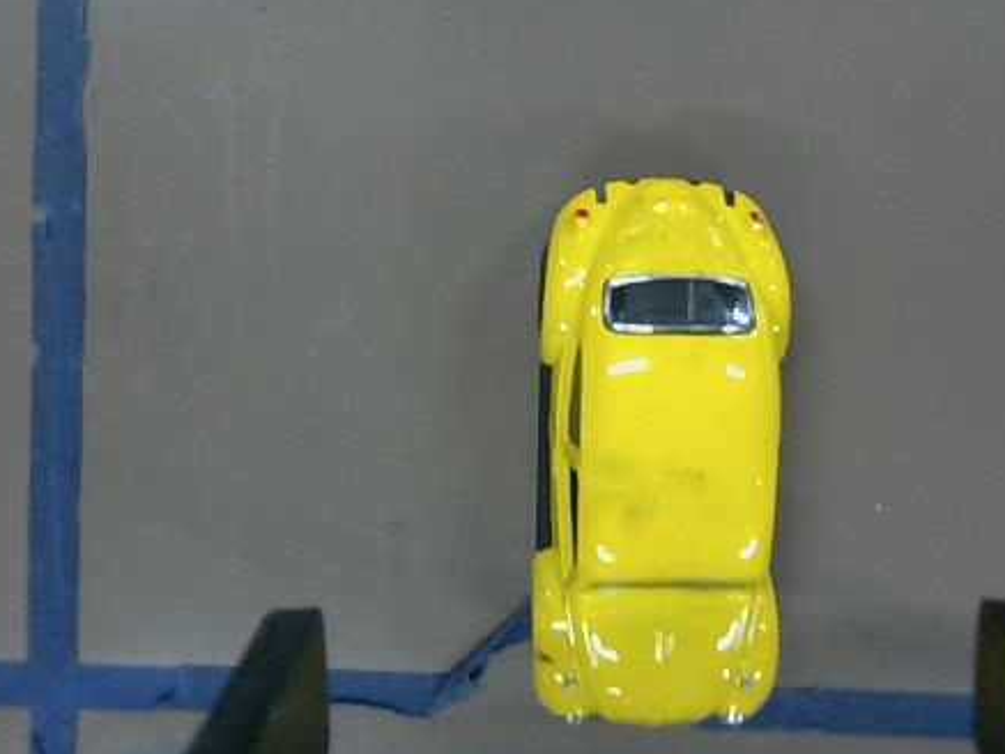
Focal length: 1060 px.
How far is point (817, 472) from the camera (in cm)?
22.2
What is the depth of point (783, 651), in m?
0.226
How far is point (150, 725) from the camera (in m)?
0.222
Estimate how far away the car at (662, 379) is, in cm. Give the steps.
Real size ≈ 10.0 cm
Edge pixels: (652, 725), (669, 180)
Size in pixels = √((669 − 652)² + (725 − 180)²) = 545 px
Depth = focal length × real size / size in pixels = 1060 × 10.0 / 545 = 19.4 cm
